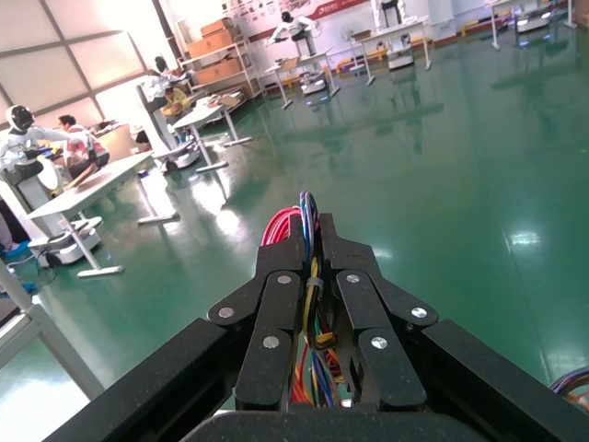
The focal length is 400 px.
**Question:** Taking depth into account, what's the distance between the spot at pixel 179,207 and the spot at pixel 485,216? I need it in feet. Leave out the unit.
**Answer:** 9.6

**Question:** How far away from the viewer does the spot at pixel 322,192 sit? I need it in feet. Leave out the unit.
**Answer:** 11.2

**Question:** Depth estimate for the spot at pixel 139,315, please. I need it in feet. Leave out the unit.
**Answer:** 9.0

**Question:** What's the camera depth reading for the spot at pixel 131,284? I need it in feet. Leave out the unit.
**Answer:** 10.2

